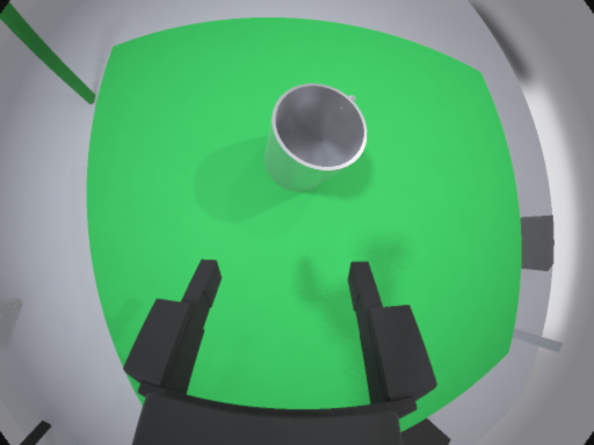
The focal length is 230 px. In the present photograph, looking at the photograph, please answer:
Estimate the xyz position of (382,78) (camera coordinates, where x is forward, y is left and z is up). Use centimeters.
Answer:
(33.9, -15.8, 26.8)

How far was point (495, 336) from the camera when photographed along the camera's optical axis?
39.8cm

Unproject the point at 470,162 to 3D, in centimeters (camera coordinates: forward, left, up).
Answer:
(37.8, -37.7, 13.0)

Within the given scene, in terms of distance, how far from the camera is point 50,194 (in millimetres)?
840

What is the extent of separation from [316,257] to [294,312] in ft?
0.268

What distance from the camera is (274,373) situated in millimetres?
284

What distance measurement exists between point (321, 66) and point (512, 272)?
692 mm

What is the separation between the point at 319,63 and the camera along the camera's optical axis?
316mm

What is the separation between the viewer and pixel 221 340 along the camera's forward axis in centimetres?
27.2

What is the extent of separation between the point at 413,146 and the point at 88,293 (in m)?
1.652

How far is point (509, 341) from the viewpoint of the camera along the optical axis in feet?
1.383

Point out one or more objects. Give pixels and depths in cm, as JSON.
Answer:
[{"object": "mug", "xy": [312, 136], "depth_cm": 30.3}]

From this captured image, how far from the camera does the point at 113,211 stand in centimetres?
24.7

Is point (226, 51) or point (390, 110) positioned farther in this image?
point (390, 110)

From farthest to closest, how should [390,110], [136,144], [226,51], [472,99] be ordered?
1. [472,99]
2. [390,110]
3. [226,51]
4. [136,144]

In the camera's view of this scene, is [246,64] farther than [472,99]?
No

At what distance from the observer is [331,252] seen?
1.005 ft

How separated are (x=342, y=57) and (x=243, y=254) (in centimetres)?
37.4
